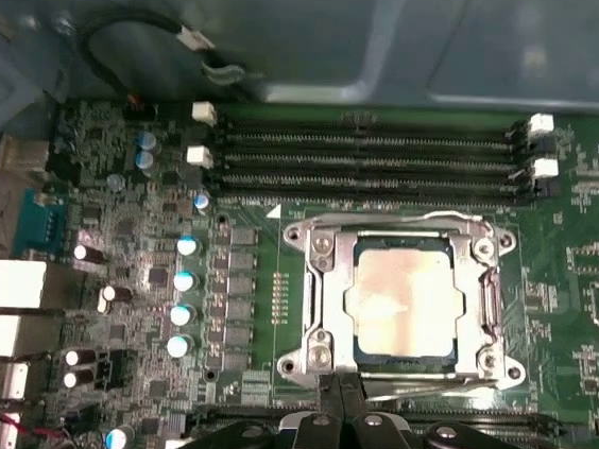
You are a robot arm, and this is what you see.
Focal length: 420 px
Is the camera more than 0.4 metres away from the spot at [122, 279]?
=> No.
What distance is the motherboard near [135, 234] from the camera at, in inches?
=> 7.4 inches.
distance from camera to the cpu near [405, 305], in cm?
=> 17.1 centimetres.
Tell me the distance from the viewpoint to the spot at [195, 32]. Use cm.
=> 15.7 centimetres.
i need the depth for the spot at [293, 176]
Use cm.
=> 19.2 centimetres.
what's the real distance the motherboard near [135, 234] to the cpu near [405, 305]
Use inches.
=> 4.7 inches.
